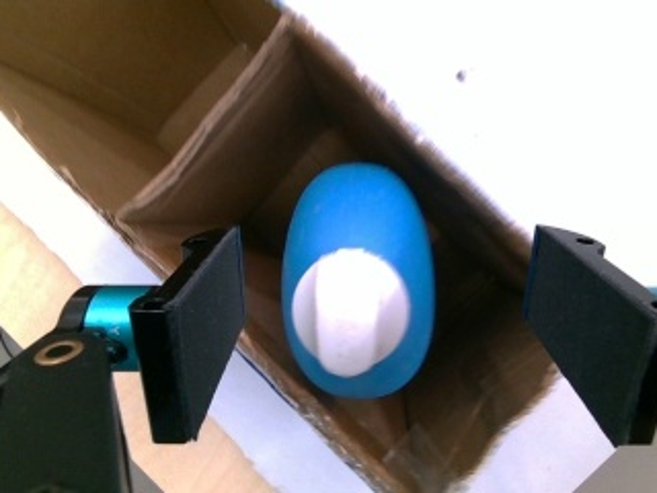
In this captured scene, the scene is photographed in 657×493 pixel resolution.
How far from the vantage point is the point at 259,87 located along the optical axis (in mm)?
167

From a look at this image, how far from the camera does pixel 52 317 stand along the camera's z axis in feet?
1.215

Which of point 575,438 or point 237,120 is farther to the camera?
point 575,438

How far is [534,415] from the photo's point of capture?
30.6cm

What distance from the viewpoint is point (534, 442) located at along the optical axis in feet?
1.002

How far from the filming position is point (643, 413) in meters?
0.069

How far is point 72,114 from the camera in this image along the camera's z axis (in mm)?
221

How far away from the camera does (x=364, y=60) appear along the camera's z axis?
1.030ft

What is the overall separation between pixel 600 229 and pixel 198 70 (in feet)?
0.974

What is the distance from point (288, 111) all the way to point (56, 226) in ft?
0.800

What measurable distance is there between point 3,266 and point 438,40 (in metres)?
0.387

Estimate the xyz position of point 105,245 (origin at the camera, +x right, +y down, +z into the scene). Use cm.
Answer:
(-17.1, -0.1, 34.9)

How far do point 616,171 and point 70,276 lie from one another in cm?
41.8

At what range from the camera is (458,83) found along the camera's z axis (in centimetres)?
30.7

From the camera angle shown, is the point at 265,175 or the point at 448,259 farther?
the point at 448,259

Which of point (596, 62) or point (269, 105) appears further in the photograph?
point (596, 62)

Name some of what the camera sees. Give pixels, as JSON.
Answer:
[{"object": "blue bottle", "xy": [356, 294]}]

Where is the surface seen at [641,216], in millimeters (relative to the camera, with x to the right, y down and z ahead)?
(214, -20, 293)
